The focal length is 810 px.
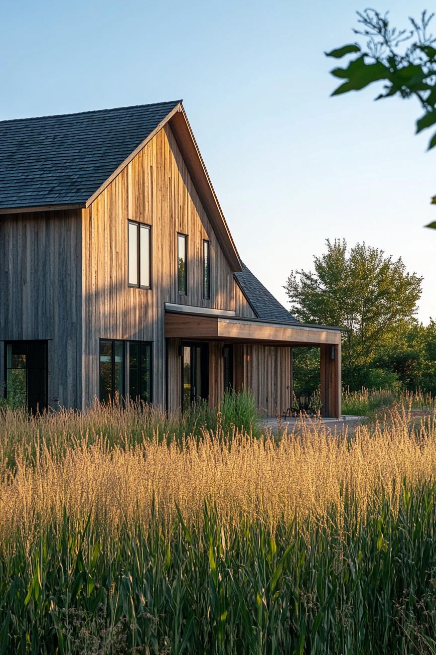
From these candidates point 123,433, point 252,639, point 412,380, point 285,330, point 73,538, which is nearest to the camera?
point 252,639

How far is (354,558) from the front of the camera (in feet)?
17.2

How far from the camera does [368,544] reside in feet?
18.0

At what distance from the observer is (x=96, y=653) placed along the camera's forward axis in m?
4.02

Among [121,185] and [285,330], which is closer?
[121,185]

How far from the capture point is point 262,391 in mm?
25602

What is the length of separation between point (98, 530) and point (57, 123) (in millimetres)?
16425

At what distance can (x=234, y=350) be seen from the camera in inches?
967

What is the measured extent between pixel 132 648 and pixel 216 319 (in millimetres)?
14613

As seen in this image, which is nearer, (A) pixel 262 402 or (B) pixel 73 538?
(B) pixel 73 538

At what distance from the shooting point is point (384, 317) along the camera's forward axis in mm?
39813

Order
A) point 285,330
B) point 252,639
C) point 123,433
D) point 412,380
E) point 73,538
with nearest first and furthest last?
point 252,639 → point 73,538 → point 123,433 → point 285,330 → point 412,380

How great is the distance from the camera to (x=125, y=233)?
18.2m

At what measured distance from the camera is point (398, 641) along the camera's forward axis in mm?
5184

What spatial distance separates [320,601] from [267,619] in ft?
1.39

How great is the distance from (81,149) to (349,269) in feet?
77.7

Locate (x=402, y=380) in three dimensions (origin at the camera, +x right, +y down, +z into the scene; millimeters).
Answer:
(7837, 2274, 34636)

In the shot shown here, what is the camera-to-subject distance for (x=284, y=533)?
540 centimetres

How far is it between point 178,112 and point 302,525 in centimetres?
1605

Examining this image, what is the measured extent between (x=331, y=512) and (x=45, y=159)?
1446cm

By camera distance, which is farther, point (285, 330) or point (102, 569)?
point (285, 330)

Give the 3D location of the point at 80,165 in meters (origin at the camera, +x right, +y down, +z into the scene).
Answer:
(-3.00, -3.53, 17.72)

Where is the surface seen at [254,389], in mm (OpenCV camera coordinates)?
(1127, 1906, 25039)
